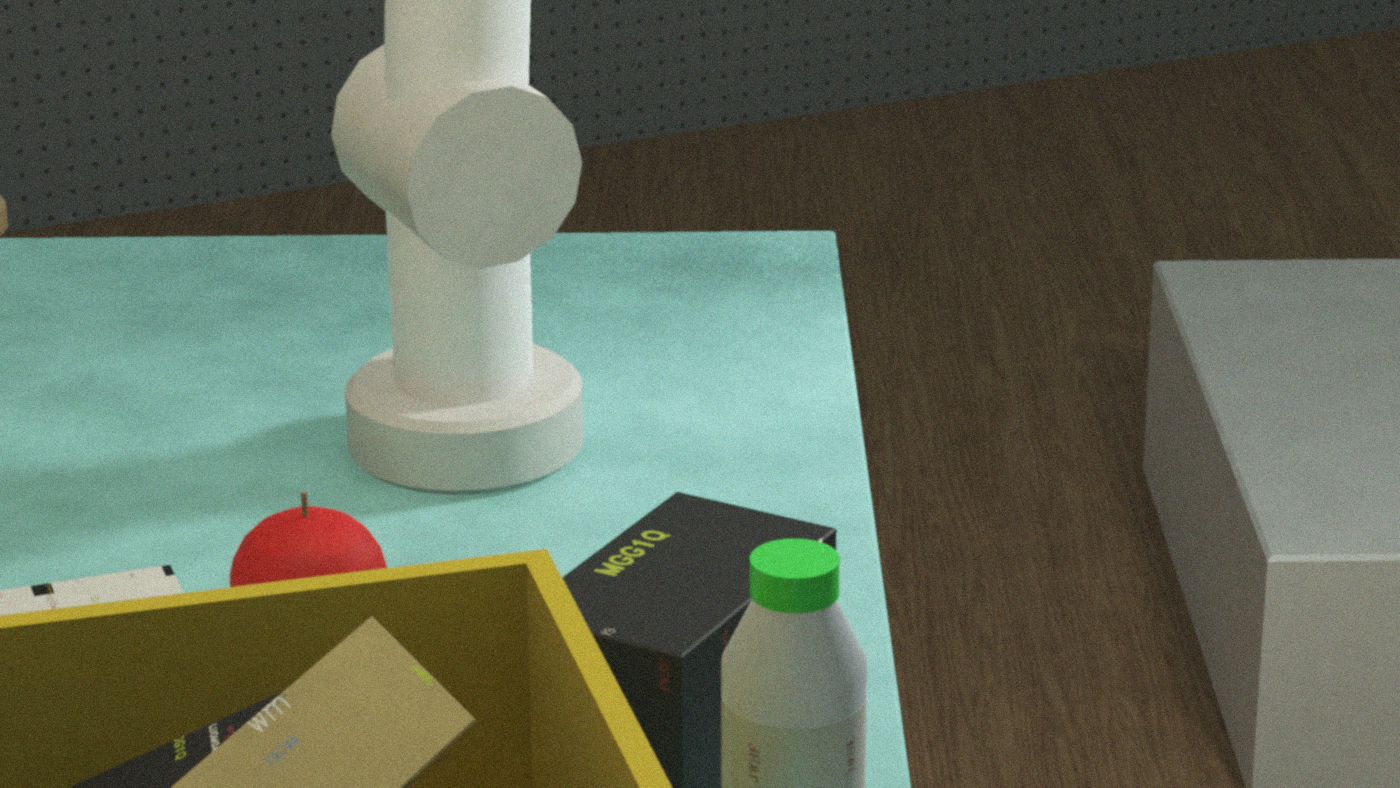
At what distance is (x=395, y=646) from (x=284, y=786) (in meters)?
0.067

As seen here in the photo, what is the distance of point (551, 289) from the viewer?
167.1 cm

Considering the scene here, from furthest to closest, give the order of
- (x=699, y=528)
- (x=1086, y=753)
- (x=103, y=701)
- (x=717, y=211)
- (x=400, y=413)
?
1. (x=717, y=211)
2. (x=1086, y=753)
3. (x=400, y=413)
4. (x=699, y=528)
5. (x=103, y=701)

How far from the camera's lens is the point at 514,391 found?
4.784 ft

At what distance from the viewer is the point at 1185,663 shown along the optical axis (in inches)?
116.55

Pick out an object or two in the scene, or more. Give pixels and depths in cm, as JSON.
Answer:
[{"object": "bottle", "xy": [794, 677], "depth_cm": 109.3}]

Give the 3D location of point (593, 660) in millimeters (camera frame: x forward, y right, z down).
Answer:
(1045, -34, 84)

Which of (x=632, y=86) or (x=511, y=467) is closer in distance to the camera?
(x=511, y=467)

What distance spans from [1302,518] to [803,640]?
1.673m

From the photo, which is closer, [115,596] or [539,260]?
[115,596]

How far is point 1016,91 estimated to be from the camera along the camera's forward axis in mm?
4482

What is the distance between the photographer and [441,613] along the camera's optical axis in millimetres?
1109

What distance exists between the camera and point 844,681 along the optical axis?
43.24 inches

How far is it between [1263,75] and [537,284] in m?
3.014

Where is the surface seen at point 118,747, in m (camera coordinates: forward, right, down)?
(1.096, -0.193, 0.117)

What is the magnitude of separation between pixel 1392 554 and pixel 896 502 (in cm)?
73.1

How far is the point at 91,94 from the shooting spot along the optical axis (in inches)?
156.70

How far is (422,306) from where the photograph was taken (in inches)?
56.44
